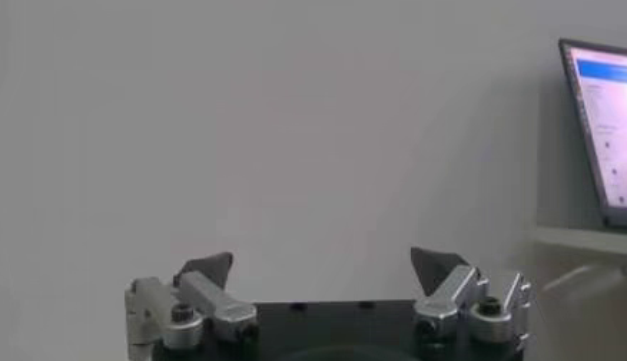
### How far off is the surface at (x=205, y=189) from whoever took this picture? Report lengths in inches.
It's about 22.1 in away.

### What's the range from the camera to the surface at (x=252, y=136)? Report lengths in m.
The surface at (x=252, y=136) sits about 0.576 m away.

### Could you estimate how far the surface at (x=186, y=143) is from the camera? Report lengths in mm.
Estimated at 557 mm.

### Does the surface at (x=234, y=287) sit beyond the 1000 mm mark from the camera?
no

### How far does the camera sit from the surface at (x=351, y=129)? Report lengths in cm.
I'd say 60.8 cm.

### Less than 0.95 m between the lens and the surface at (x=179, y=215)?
yes

